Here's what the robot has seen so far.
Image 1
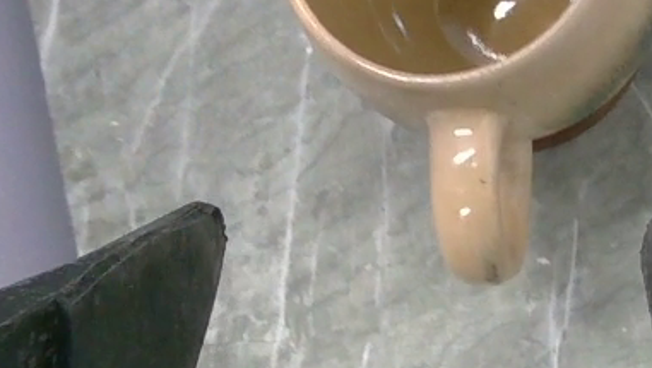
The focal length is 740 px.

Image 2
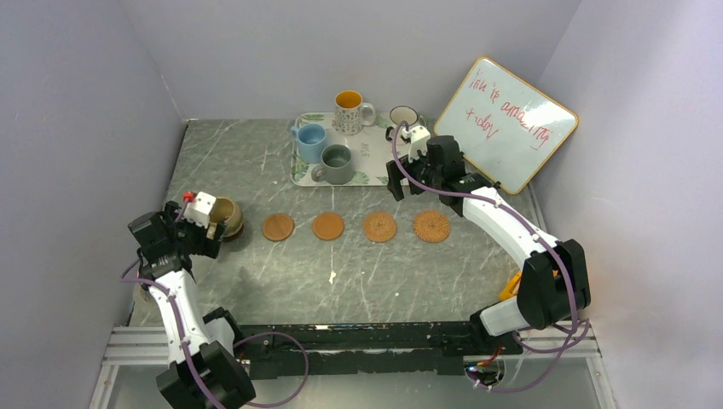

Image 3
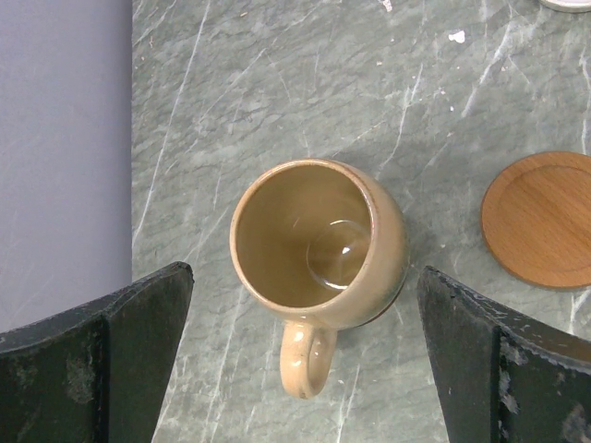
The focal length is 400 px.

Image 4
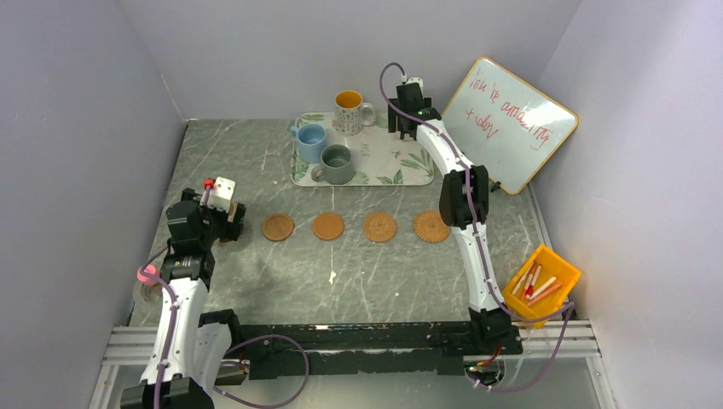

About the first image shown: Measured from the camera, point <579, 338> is 23.7 centimetres away.
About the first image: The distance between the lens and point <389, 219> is 26.8 centimetres.
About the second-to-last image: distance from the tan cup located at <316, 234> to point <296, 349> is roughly 9.7 centimetres
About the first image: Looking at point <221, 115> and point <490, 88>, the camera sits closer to point <490, 88>.
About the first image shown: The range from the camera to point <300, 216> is 28.5 centimetres.
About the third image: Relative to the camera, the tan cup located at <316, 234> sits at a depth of 28.6 centimetres.
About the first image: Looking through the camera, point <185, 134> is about 30.9 centimetres away.
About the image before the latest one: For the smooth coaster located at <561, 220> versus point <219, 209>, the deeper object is point <219, 209>.
